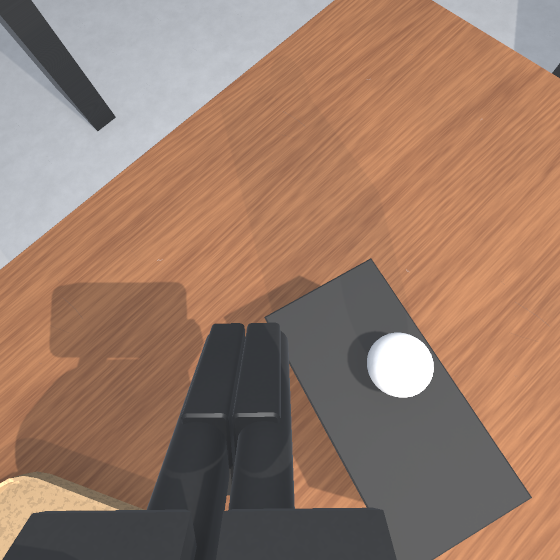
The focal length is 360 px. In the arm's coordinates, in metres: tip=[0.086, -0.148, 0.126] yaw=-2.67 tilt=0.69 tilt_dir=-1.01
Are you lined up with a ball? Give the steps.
Ball: at (400, 365)
Where the gripper would land if lowered vertically: (283, 372)
Error right in the picture ≈ 0.050 m
Error up in the picture ≈ -0.002 m
Picture right, in the arm's axes = (cos(yaw), sin(yaw)) = (cos(-2.67), sin(-2.67)) = (-0.891, -0.454)
Picture up, in the arm's axes = (-sin(yaw), cos(yaw)) = (0.454, -0.891)
Move = error right * picture right + error up * picture up = 0.050 * (-0.891, -0.454) + (-0.002) * (0.454, -0.891) = (-0.045, -0.021) m
Goal = tip + move = (0.086, -0.148) + (-0.045, -0.021) = (0.041, -0.169) m
Distance to move = sqrt((-0.045)^2 + (-0.021)^2) = 0.050 m
Lined up (within 0.02 m)? 0.050 >= 0.02, so no
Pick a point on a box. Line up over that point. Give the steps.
Box: at (389, 436)
Where the gripper would land if lowered vertically: (283, 372)
Error right in the picture ≈ 0.049 m
Error up in the picture ≈ -0.029 m
Picture right, in the arm's axes = (cos(yaw), sin(yaw)) = (cos(-2.67), sin(-2.67)) = (-0.891, -0.454)
Picture up, in the arm's axes = (-sin(yaw), cos(yaw)) = (0.454, -0.891)
Move = error right * picture right + error up * picture up = 0.049 * (-0.891, -0.454) + (-0.029) * (0.454, -0.891) = (-0.057, 0.004) m
Goal = tip + move = (0.086, -0.148) + (-0.057, 0.004) = (0.029, -0.144) m
Distance to move = sqrt((-0.057)^2 + 0.004^2) = 0.057 m
Already lined up (within 0.02 m)? 0.057 >= 0.02, so no
